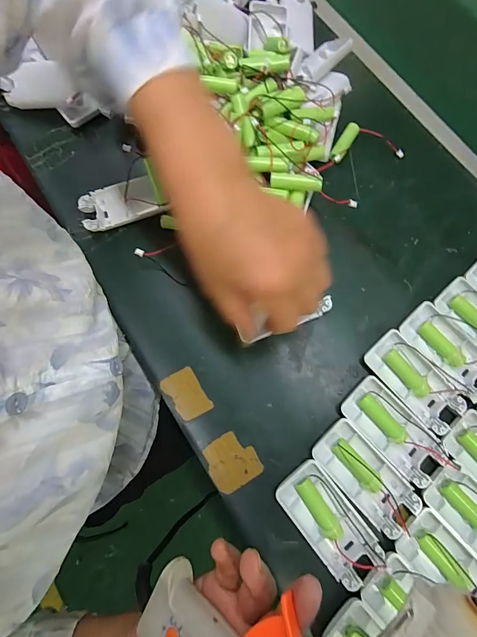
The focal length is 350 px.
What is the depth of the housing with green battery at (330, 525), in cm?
28.8
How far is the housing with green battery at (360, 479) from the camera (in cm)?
29.7
